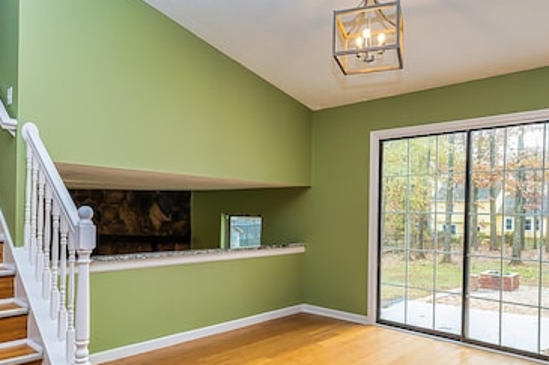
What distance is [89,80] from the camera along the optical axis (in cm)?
309

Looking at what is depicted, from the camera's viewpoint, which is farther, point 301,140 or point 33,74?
point 301,140

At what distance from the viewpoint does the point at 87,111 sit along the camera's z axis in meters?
3.07

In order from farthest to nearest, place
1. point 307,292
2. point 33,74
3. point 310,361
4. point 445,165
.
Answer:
1. point 307,292
2. point 445,165
3. point 310,361
4. point 33,74

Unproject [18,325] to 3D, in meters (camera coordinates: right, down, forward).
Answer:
(-1.47, 0.82, 2.41)

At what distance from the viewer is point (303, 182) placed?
4.99 m

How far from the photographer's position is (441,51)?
3620mm

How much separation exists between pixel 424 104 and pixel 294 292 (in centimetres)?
244

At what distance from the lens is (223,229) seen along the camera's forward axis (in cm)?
568

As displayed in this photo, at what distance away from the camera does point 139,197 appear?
617 centimetres

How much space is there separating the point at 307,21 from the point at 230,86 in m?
0.99

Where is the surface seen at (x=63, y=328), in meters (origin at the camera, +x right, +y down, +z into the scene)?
(-1.16, 0.81, 2.32)

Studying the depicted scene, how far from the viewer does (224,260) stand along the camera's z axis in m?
4.23

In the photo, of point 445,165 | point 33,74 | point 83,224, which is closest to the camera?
point 83,224

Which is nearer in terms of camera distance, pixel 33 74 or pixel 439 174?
pixel 33 74

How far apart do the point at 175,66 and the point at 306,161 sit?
1948 millimetres

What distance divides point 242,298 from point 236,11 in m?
2.66

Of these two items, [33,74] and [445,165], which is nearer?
[33,74]

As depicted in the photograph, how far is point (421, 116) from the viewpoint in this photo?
14.2 feet

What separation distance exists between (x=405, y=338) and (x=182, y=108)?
9.47 feet

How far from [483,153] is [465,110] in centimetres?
42

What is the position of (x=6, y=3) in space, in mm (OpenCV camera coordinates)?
(-1806, -1196, 2997)

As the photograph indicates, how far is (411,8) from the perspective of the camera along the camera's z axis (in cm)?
311
